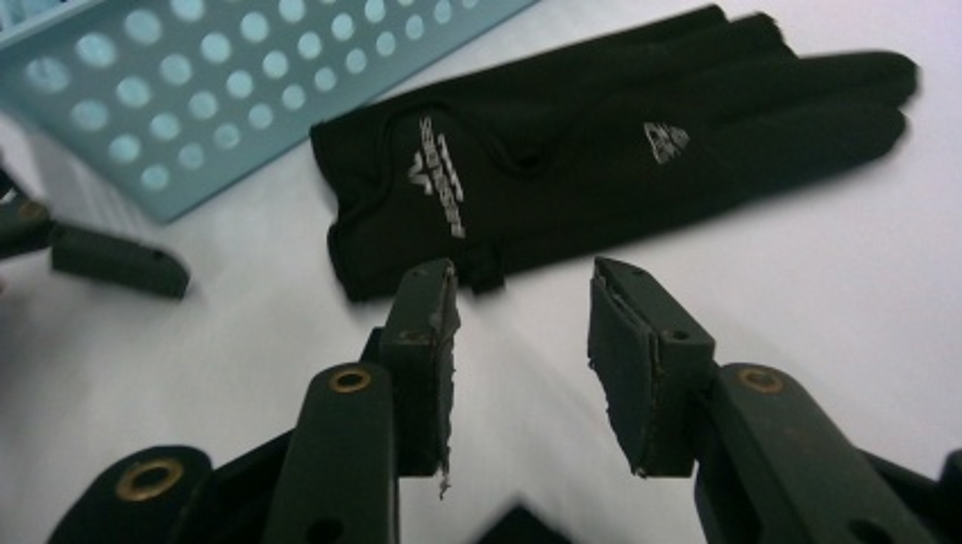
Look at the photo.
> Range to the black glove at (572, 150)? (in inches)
7.0 in, roughly.
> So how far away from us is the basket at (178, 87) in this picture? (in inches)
Around 6.8 in.
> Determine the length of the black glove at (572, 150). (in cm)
Roughly 20.9 cm at its longest.
